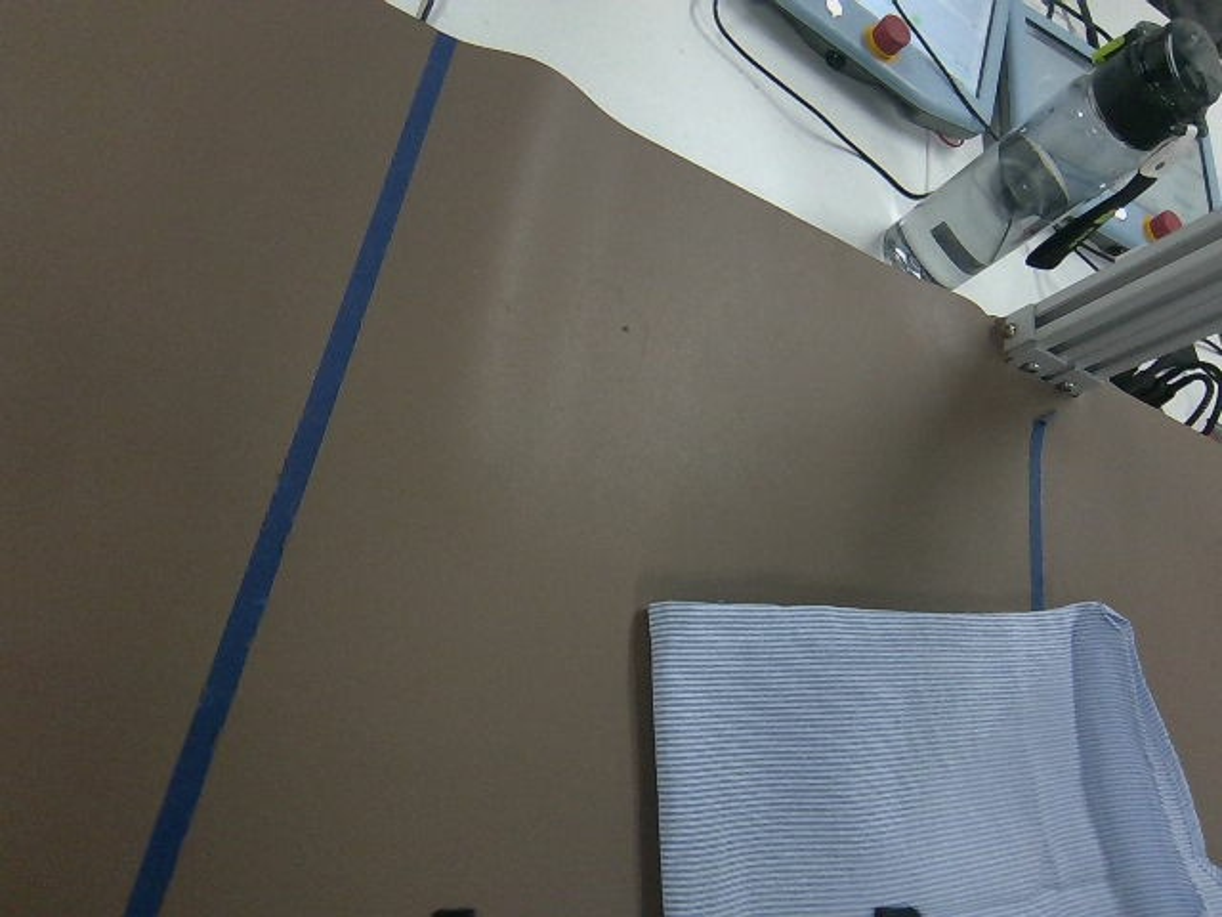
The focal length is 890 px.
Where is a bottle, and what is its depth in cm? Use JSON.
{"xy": [1156, 81], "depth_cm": 51.3}
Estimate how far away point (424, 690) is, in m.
0.332
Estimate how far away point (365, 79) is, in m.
0.401
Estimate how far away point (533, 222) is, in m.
0.421
